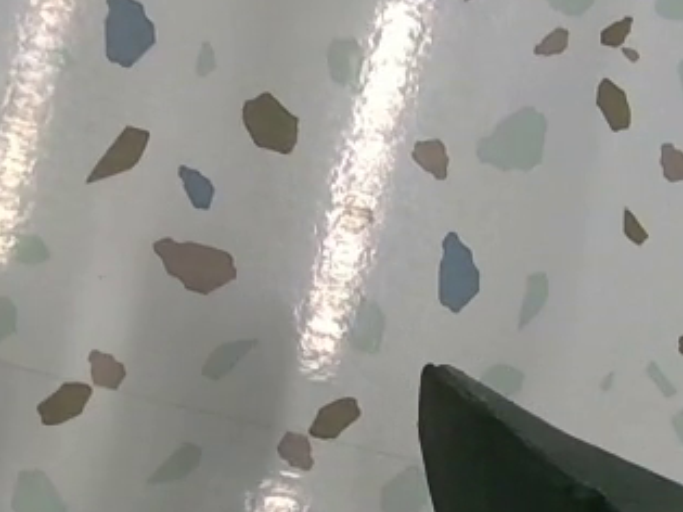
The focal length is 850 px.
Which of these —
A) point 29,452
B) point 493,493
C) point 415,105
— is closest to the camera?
point 493,493

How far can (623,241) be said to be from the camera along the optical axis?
23.3cm

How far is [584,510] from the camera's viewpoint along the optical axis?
9.0 cm

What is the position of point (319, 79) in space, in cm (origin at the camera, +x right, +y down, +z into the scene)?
(-0.6, -4.4, 21.2)

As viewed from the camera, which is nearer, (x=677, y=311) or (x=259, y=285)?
(x=259, y=285)

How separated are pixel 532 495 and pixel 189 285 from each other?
12.0 centimetres

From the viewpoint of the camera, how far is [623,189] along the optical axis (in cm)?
23.3

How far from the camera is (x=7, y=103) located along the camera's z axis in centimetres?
19.3

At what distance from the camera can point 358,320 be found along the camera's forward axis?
216mm

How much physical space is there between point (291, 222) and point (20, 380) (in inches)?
3.01

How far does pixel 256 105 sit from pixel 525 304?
8.6 centimetres

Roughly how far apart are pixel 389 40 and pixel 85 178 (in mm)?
84

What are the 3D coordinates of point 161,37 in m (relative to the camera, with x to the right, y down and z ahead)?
(-0.044, -0.053, 0.202)

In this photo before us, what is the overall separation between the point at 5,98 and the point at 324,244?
86 millimetres

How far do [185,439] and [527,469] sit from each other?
119 mm

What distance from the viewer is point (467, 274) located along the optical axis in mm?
223

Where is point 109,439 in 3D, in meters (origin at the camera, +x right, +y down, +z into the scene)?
(-0.056, 0.045, 0.201)

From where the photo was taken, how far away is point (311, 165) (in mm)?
212

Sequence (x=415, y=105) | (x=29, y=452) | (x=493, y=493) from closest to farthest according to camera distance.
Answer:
1. (x=493, y=493)
2. (x=29, y=452)
3. (x=415, y=105)

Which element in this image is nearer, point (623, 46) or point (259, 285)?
point (259, 285)

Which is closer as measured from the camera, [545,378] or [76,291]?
[76,291]

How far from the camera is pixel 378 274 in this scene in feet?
0.711

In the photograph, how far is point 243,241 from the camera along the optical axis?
20.8 centimetres
